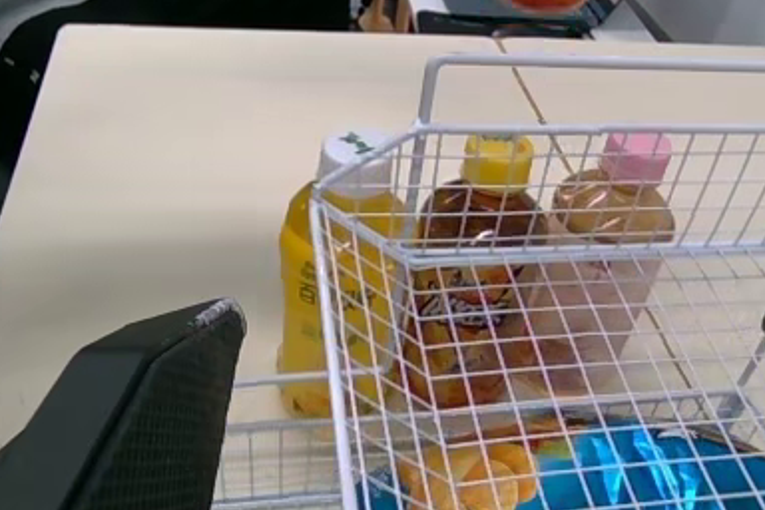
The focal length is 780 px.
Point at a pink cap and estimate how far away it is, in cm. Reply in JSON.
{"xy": [636, 158], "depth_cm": 34.6}
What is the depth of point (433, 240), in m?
0.341
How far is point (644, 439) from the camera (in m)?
0.280
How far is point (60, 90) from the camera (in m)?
0.594
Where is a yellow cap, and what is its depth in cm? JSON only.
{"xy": [499, 158], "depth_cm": 33.0}
